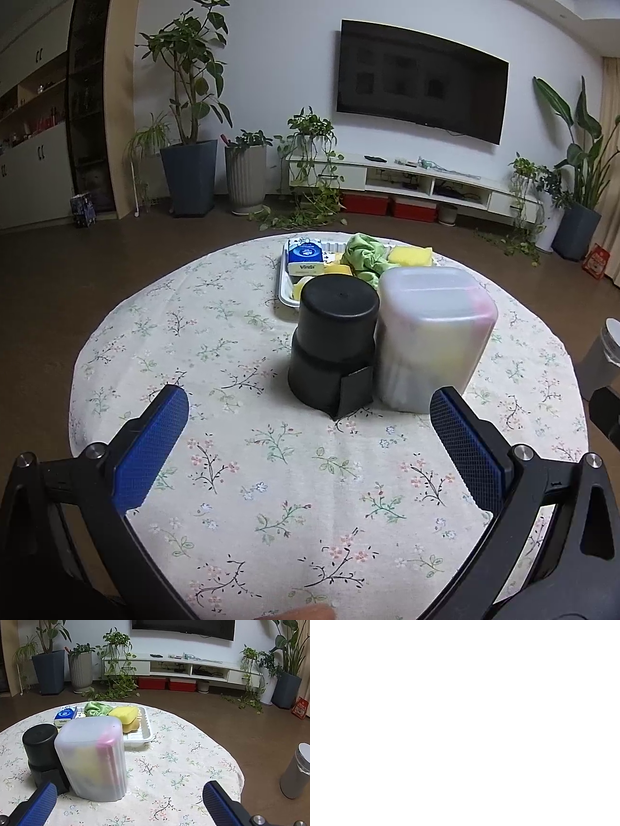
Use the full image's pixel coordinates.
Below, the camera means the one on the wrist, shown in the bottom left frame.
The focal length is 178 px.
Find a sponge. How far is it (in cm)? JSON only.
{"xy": [124, 714], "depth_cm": 45.6}
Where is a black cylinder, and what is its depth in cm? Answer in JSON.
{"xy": [42, 754], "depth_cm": 26.8}
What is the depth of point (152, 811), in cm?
27.9
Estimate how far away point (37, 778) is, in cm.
29.0
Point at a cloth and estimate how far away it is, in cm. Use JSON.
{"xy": [96, 708], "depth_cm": 47.1}
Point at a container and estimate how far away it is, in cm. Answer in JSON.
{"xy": [94, 758], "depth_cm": 25.0}
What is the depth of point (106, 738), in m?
0.249
